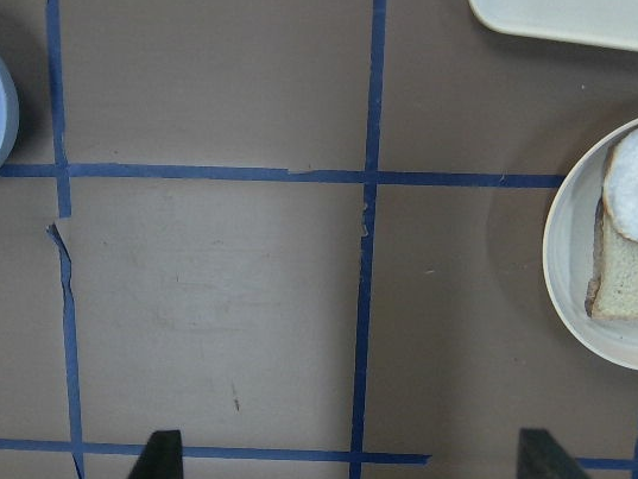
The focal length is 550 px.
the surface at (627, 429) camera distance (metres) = 0.466
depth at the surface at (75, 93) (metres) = 0.412
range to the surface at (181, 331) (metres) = 0.446
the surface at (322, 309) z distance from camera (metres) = 0.444
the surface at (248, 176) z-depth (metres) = 0.425
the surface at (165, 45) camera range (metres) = 0.407
